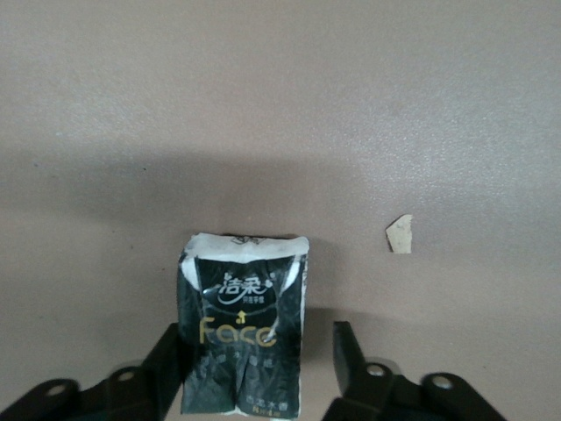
Prompt: What's the vertical misalignment between the gripper heading and the pale scrap, seen in the wrist cam (inches)? Number only. Use signs: + is up.
Response: 2.0

Prompt: how should the end effector move to reach the black wrapper, relative to itself
Report lengths in inches. Number only. Use signs: + is left and up and forward.
Response: 0.2, 0.8, -1.3

Prompt: In this wrist-cam shot, is the pale scrap on the left or the right side of the fingers?
Response: right

